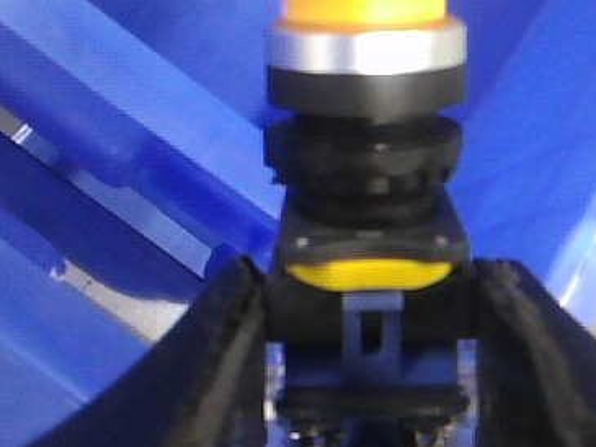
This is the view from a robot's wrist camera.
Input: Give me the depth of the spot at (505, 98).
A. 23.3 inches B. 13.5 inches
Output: B
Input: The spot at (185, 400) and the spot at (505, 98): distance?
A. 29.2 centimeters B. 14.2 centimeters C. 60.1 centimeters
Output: A
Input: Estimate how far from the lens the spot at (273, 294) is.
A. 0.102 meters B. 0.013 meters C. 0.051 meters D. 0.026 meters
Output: A
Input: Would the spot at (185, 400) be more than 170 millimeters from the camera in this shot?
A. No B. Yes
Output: A
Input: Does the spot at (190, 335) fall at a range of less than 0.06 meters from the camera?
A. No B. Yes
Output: A
